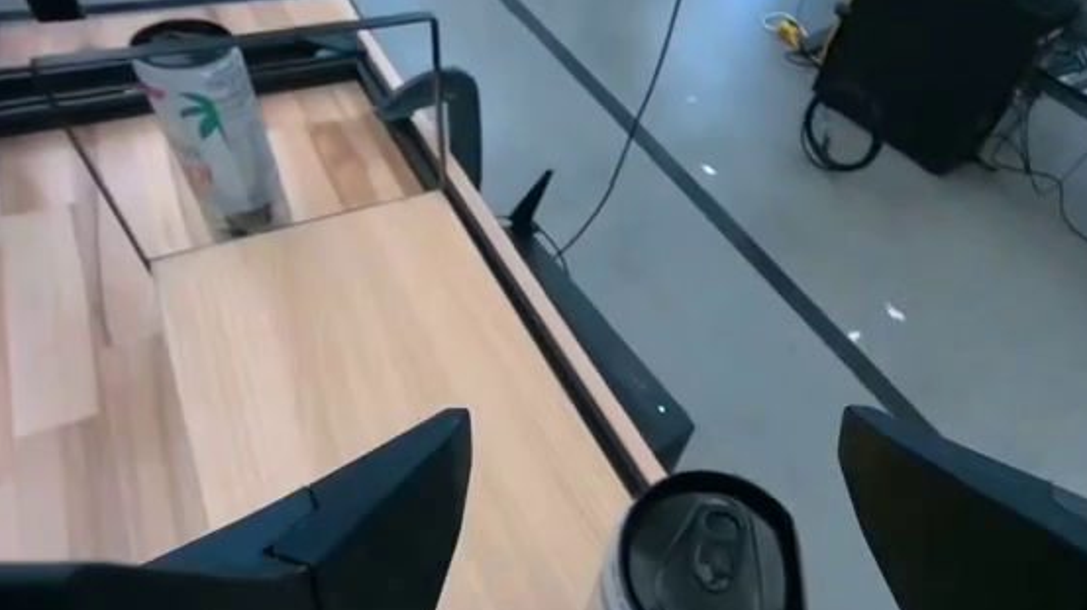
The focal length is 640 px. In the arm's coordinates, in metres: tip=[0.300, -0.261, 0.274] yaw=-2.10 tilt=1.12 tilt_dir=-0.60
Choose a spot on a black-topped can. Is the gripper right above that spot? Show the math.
Black-topped can: at (697, 601)
Where the gripper would land: (600, 595)
Gap right in the image ≈ 0.024 m
Gap up in the image ≈ -0.003 m
Image right, in the arm's axes = (cos(yaw), sin(yaw)) = (cos(-2.10), sin(-2.10)) = (-0.505, -0.863)
Image up, in the arm's axes = (-sin(yaw), cos(yaw)) = (0.863, -0.505)
Move = gap right × image right + gap up × image up = 0.024 × (-0.505, -0.863) + (-0.003) × (0.863, -0.505) = (-0.015, -0.019) m
New position = tip + move = (0.300, -0.261) + (-0.015, -0.019) = (0.285, -0.280) m
Distance to move = √((-0.015)² + (-0.019)²) = 0.024 m
Lined up (within 0.02 m)? 0.024 ≥ 0.02, so no
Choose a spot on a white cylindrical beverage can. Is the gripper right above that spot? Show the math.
White cylindrical beverage can: at (197, 83)
Where the gripper would land: (600, 595)
Gap right in the image ≈ -0.233 m
Gap up in the image ≈ 0.289 m
Image right, in the arm's axes = (cos(yaw), sin(yaw)) = (cos(-2.10), sin(-2.10)) = (-0.505, -0.863)
Image up, in the arm's axes = (-sin(yaw), cos(yaw)) = (0.863, -0.505)
Move = gap right × image right + gap up × image up = -0.233 × (-0.505, -0.863) + 0.289 × (0.863, -0.505) = (0.367, 0.055) m
New position = tip + move = (0.300, -0.261) + (0.367, 0.055) = (0.667, -0.206) m
Distance to move = √(0.367² + 0.055²) = 0.371 m
Lined up (within 0.02 m)? 0.371 ≥ 0.02, so no
